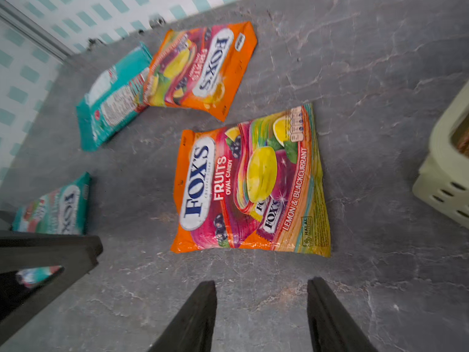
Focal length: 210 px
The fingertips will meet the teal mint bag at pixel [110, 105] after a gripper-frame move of 24.9cm left, 3.8cm up and 28.8cm forward.
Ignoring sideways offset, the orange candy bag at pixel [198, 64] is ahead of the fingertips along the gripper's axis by 26.2cm.
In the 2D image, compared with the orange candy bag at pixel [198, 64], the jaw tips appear lower.
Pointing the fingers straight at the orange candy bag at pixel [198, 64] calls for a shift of 9.0cm left and 9.3cm up.
